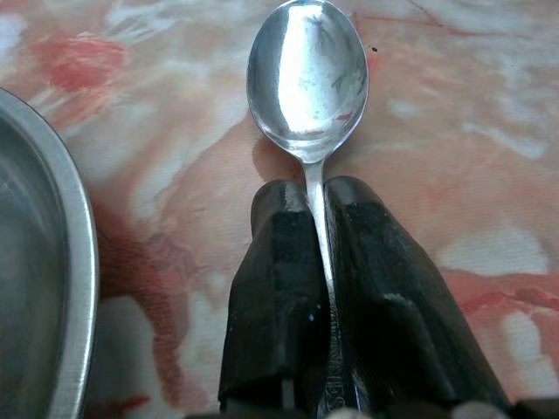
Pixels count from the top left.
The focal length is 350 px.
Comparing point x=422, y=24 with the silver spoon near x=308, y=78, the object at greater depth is point x=422, y=24.
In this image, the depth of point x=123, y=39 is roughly 18.2 cm.
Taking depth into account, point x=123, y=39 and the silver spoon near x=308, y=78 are 12.0 cm apart.
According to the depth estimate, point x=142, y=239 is 10.9 cm from the camera.
